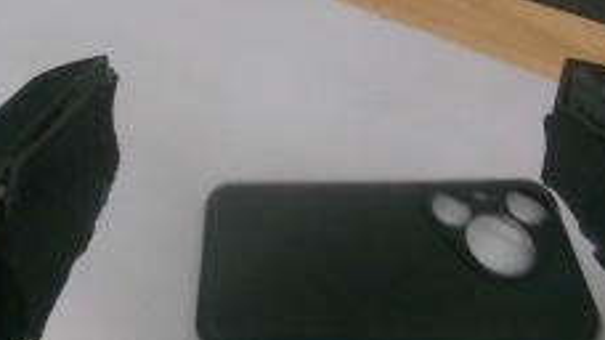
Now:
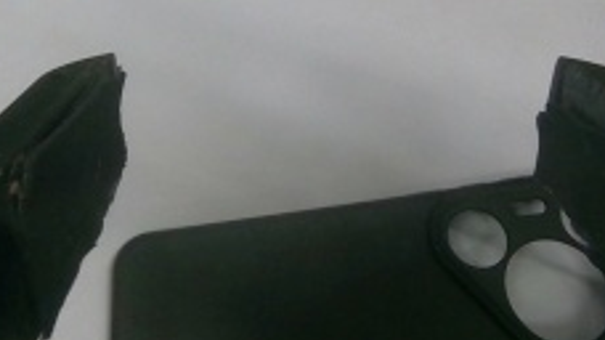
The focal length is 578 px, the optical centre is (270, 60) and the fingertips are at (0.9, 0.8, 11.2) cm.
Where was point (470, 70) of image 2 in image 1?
[459, 117]
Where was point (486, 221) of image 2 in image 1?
[457, 200]
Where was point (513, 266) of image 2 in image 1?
[472, 228]
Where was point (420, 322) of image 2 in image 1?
[410, 251]
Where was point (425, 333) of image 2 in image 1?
[413, 257]
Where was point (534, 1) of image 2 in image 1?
[507, 81]
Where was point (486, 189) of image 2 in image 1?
[459, 181]
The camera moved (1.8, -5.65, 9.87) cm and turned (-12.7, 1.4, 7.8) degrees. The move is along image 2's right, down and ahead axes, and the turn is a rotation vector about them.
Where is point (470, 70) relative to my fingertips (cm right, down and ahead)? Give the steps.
In image 1: (459, 117)
Lens distortion: small
With the camera's turn undone = (459, 117) rotated by (12.7, -1.4, -7.8) degrees = (442, -37)
Shift in y = -37 - 70 = -107 px
Pixels from centre = -37 - 60 = -97 px
Depth = (focal length * move down - pixels from centre * move ahead) / shift = (578 * (-5.65) - (-97) * 9.87) / (-107) = (-3265.7 - (-957.39)) / (-107) = -2308.31 / (-107) = 21.6 cm
Right of the camera = (x - centre x) * depth / focal length = (470 - 270) * 21.6 / 578 = 7.5 cm
Down from the camera = (y - centre y) * depth / focal length = (70 - 60) * 21.6 / 578 = 0.4 cm
From the fingertips = (right, down, depth) - fingertips = (7.5, 0.4, 21.6) - (0.9, 0.8, 11.2) = (6.6, -0.4, 10.4) cm
Between the fingers? no
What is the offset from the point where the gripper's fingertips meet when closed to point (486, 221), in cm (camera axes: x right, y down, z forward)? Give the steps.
In image 1: (457, 200)
Lens distortion: small
With the camera's turn undone = (457, 200) rotated by (12.7, -1.4, -7.8) degrees = (445, 44)
Shift in y = 44 - 221 = -177 px
Pixels from centre = 44 - 60 = -16 px
Depth = (focal length * move down - pixels from centre * move ahead) / shift = (578 * (-5.65) - (-16) * 9.87) / (-177) = (-3265.7 - (-157.92)) / (-177) = -3107.78 / (-177) = 17.6 cm
Right of the camera = (x - centre x) * depth / focal length = (486 - 270) * 17.6 / 578 = 6.6 cm
Down from the camera = (y - centre y) * depth / focal length = (221 - 60) * 17.6 / 578 = 4.9 cm
From the fingertips = (right, down, depth) - fingertips = (6.6, 4.9, 17.6) - (0.9, 0.8, 11.2) = (5.7, 4.1, 6.4) cm
Between the fingers? no
